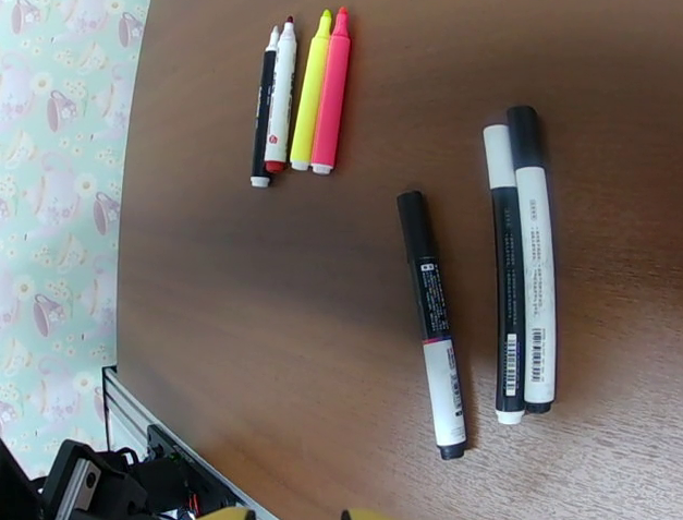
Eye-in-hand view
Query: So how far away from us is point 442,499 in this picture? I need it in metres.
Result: Its depth is about 0.237 m.
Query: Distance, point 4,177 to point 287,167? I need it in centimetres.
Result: I'd say 49.2 cm.
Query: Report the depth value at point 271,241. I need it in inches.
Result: Around 13.9 in.
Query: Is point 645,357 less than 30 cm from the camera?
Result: yes
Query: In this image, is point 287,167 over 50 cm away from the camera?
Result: no
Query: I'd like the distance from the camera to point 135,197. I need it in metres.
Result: It's roughly 0.565 m from the lens.
